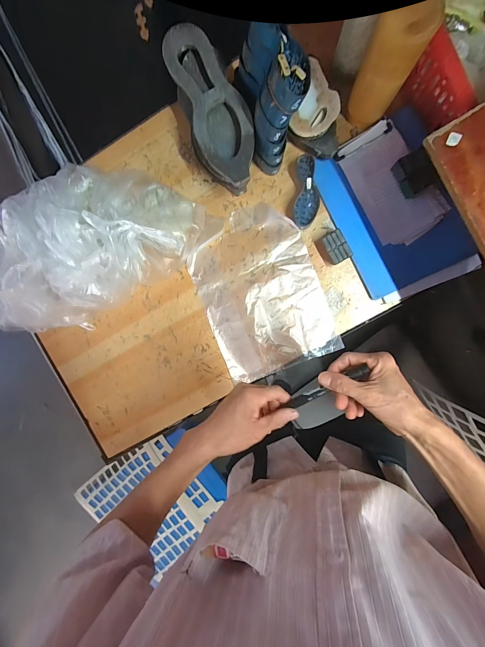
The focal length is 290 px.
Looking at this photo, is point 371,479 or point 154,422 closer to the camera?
point 371,479

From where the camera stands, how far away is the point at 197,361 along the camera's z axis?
0.653m

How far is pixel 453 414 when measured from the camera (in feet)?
2.090

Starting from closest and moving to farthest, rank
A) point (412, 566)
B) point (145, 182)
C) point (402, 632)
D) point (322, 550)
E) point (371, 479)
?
point (402, 632), point (322, 550), point (412, 566), point (371, 479), point (145, 182)

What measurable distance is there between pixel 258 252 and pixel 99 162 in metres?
0.384

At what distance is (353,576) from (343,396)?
18.6 centimetres

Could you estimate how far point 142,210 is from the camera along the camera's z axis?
587 millimetres

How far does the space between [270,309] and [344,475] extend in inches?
13.72

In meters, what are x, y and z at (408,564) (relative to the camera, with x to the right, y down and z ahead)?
(0.167, 0.242, 0.290)

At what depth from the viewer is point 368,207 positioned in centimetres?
58.3

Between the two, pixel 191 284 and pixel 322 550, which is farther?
pixel 191 284

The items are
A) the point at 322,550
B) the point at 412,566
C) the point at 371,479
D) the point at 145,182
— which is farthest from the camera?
the point at 145,182

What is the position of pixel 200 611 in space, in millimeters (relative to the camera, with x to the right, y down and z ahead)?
(-35, 244, 244)

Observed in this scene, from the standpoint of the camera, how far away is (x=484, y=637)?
0.224m

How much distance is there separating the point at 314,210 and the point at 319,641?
0.596m

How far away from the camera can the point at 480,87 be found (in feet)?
1.616

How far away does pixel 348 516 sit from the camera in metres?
0.282

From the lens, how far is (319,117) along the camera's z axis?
54.4 centimetres

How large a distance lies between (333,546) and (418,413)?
0.571 feet

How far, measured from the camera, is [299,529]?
29.5 centimetres

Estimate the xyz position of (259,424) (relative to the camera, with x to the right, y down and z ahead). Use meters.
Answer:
(0.023, 0.134, 0.381)

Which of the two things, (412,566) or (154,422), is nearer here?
(412,566)

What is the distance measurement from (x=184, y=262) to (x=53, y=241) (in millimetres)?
233
